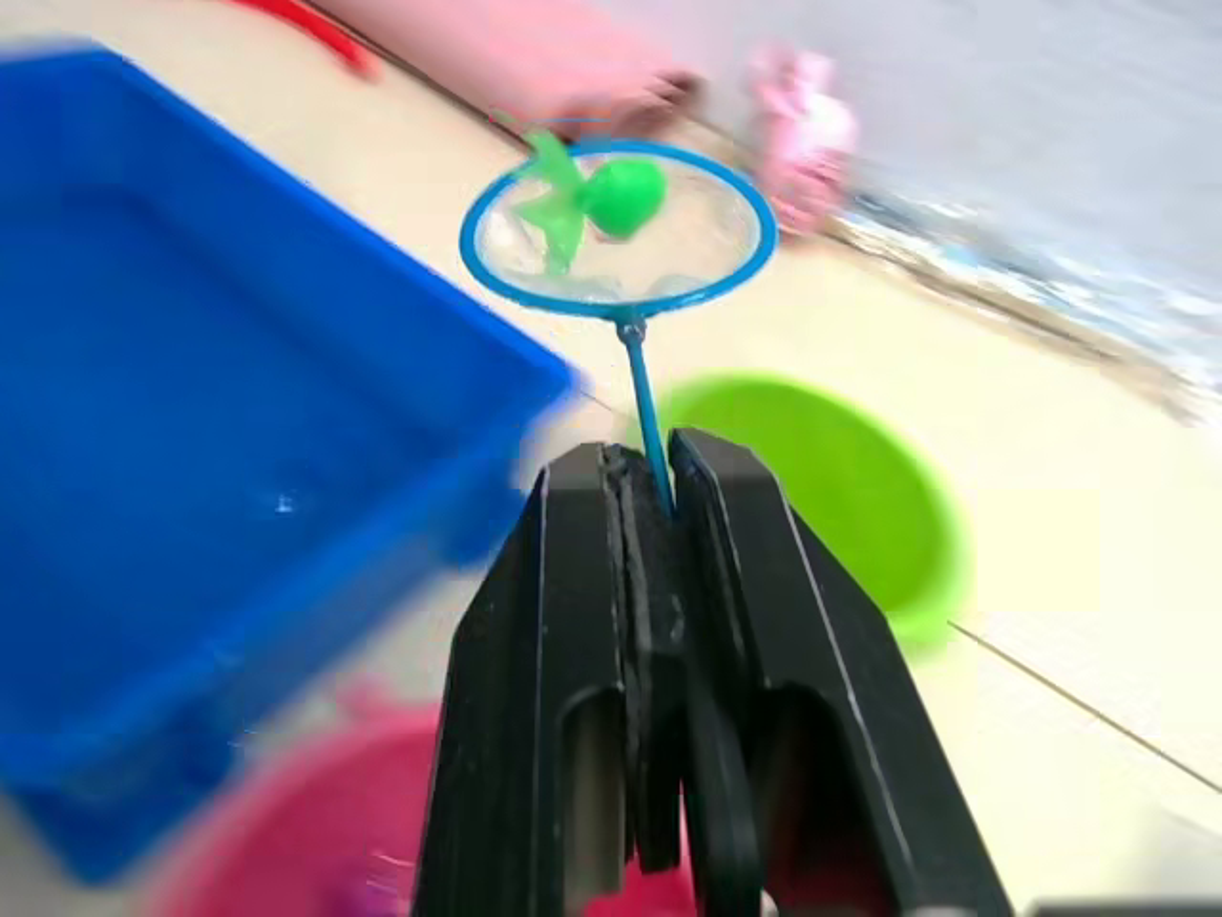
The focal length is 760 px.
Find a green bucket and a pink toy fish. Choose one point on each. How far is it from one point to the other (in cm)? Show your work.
Green bucket: pixel (875, 505), depth ≈ 31.0 cm
Pink toy fish: pixel (808, 128), depth ≈ 59.0 cm
Difference across the image ≈ 27.9 cm
Depth difference = 59.0 − 31.0 = 28.0 cm
Total distance = √(difference across the image² + depth difference²) = √(27.9² + 28.0²) = 39.5 cm
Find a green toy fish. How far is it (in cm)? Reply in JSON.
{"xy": [621, 195], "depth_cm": 17.8}
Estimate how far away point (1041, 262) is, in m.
0.631
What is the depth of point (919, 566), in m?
0.295
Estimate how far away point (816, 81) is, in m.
0.620
